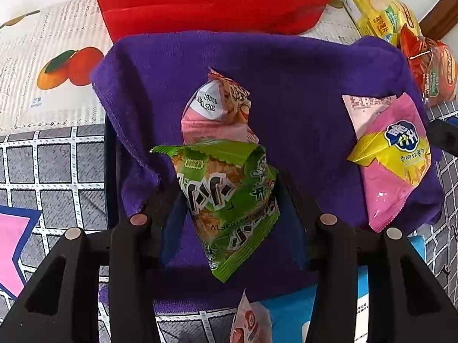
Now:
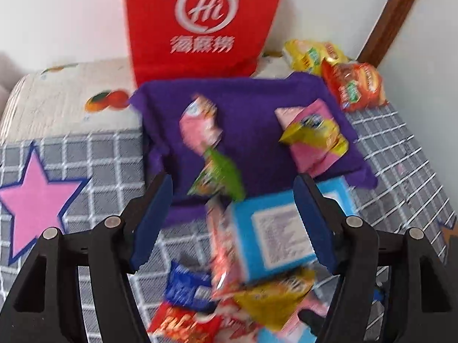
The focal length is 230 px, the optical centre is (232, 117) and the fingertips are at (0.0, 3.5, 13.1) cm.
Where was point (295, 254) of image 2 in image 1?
out of view
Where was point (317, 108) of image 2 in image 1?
[406, 113]
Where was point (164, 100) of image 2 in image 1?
[155, 70]
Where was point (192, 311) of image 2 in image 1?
out of view
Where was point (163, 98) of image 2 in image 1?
[152, 66]
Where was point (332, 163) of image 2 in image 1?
[408, 195]
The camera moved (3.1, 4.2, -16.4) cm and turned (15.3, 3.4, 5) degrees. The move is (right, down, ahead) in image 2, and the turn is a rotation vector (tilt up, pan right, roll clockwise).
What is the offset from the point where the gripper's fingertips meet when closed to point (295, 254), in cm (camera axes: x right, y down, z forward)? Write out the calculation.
Match in image 1: out of view, so can't triangulate
Depth by eye ≈ 20.1 cm
Right of the camera ≈ 6.6 cm
Down from the camera ≈ 14.3 cm
From the fingertips = (right, down, depth) − fingertips = (6.6, 14.3, 20.1) − (0.0, 3.5, 13.1) = (6.6, 10.8, 7.0) cm
Between the fingers? no
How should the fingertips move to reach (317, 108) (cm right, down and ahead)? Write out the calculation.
Match in image 1: (406, 113)
Lens distortion: too large to triangulate
Depth by eye ≈ 34.9 cm
Right of the camera ≈ 13.5 cm
Down from the camera ≈ -1.3 cm
From the fingertips = (right, down, depth) − fingertips = (13.5, -1.3, 34.9) − (0.0, 3.5, 13.1) = (13.5, -4.8, 21.8) cm
Between the fingers? no
